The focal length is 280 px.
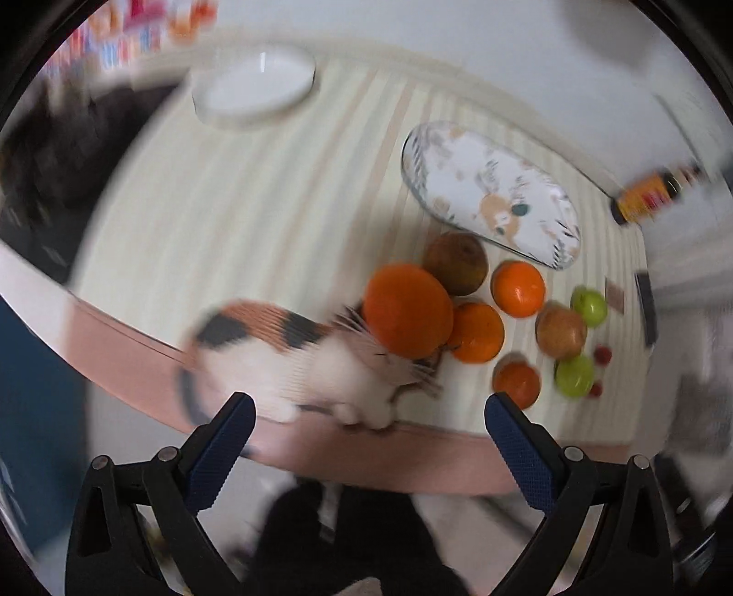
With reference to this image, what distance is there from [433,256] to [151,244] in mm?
325

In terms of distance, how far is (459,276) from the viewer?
259mm

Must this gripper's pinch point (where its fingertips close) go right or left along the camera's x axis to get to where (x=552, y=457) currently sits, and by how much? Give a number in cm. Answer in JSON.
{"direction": "right", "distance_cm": 5.5}

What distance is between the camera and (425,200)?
11.33 inches

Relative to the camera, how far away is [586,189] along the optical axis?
14.54 inches

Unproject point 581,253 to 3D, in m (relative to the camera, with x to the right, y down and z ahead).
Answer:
(0.331, -0.091, 0.341)

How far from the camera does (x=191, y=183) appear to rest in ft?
0.888

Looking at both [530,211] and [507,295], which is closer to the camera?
[507,295]

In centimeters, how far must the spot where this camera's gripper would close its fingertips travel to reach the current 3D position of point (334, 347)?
14.5

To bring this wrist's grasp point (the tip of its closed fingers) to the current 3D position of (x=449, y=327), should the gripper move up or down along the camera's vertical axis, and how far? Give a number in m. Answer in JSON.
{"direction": "up", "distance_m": 0.022}

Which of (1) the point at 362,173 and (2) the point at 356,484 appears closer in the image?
(2) the point at 356,484

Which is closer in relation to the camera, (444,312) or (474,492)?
(444,312)

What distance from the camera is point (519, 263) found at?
28.3 cm

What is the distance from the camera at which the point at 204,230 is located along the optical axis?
0.267 m

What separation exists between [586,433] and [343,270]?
1.386 feet

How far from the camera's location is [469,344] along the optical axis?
0.255 m

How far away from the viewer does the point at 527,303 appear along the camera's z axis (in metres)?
0.264

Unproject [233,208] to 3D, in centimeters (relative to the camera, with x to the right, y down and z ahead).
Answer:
(-15.2, -11.6, 27.5)

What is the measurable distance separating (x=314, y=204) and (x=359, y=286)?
10.4cm

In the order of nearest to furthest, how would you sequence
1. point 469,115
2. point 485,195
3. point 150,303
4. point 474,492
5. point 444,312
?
1. point 444,312
2. point 150,303
3. point 474,492
4. point 485,195
5. point 469,115

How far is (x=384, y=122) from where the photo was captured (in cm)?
32.0

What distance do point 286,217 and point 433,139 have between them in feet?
0.714

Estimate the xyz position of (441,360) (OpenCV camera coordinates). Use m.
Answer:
(0.076, 0.051, 0.285)

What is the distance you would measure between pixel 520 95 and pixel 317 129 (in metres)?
0.313

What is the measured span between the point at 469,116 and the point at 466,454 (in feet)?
1.562

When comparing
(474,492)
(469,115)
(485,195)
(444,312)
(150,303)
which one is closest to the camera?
(444,312)

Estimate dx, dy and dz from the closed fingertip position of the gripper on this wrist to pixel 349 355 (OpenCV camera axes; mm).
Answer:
(-19, 8, 142)
